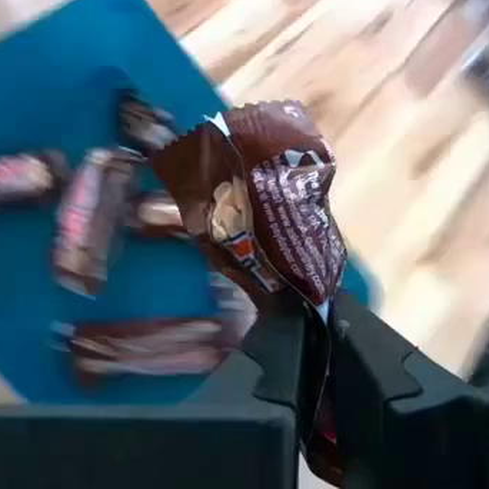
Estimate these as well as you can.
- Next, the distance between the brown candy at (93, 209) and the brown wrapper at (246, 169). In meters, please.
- Looks like 0.199 meters.
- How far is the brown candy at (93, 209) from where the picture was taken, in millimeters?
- 266 millimeters.
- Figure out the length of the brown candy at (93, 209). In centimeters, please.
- Estimated 8.6 centimeters.
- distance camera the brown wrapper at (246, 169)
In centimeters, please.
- Looks like 9.3 centimeters.
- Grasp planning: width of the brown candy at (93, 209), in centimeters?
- My estimate is 3.5 centimeters.
